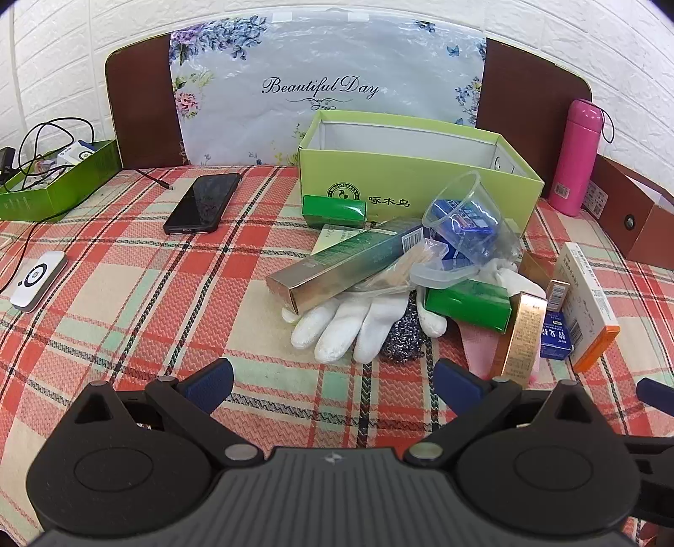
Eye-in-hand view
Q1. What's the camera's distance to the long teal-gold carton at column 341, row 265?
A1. around 21.8 cm

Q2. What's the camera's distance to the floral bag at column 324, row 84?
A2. around 39.2 cm

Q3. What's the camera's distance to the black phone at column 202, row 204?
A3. around 37.5 cm

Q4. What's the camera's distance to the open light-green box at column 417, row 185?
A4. around 31.3 cm

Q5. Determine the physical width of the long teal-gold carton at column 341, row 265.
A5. around 3.5 cm

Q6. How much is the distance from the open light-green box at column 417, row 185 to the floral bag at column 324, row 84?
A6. around 22.8 cm

